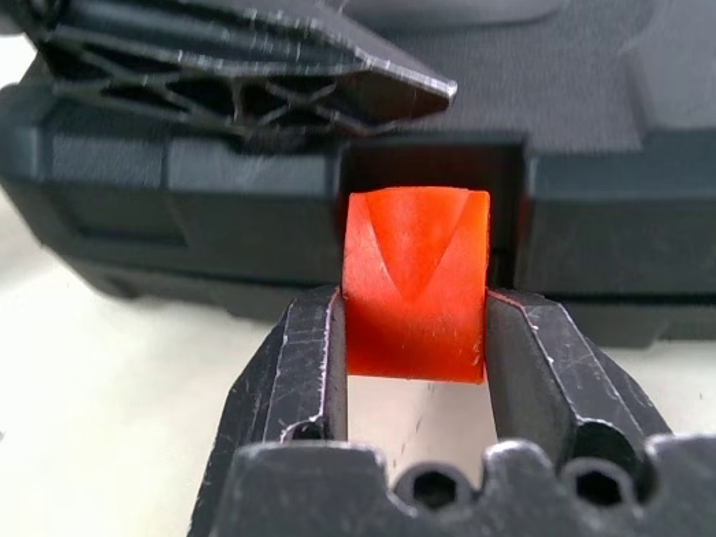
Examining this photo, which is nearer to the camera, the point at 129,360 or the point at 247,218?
the point at 247,218

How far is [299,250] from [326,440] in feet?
0.208

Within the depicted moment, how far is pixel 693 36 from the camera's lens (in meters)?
0.121

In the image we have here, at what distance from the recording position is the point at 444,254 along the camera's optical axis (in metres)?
0.100

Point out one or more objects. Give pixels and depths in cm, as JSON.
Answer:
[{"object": "orange latch", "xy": [414, 284], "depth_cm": 10.0}]

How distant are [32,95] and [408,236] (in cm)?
10.4

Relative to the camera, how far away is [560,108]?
113mm

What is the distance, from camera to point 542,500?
51mm

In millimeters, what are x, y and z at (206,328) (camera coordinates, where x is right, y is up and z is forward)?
(-44, -17, 161)

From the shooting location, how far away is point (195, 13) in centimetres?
9.6

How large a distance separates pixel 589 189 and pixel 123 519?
5.04 inches

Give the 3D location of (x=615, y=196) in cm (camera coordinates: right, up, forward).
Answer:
(4.8, 1.4, 10.1)

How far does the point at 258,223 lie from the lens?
119 millimetres

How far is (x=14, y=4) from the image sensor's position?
9.3 centimetres

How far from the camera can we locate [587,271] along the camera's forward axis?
117 mm

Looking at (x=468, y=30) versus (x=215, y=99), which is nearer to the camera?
(x=215, y=99)

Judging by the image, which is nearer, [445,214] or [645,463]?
[645,463]

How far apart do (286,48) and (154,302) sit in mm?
102
